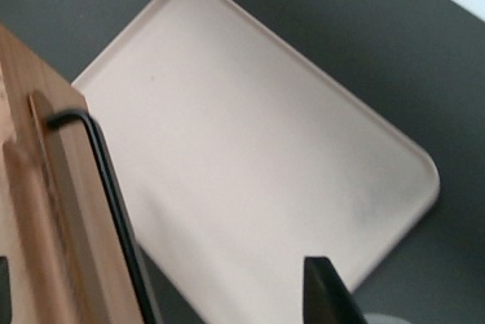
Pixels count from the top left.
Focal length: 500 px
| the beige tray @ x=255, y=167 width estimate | 10.7 inches |
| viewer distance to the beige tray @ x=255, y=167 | 21.1 inches |
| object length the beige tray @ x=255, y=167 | 15.1 inches |
